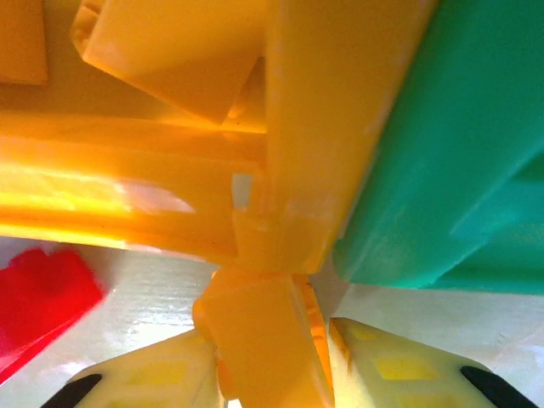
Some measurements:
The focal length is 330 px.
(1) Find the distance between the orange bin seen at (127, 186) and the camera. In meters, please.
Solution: Maybe 0.048 m.
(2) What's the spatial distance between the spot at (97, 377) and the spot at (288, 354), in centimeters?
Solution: Close to 3.8 cm.
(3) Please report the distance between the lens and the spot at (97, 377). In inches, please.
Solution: I'd estimate 2.5 in.
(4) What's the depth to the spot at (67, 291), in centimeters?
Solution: 9.4 cm or so.
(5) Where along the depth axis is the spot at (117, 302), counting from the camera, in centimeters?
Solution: That's 10.2 cm.
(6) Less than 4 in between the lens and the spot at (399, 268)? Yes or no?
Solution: yes
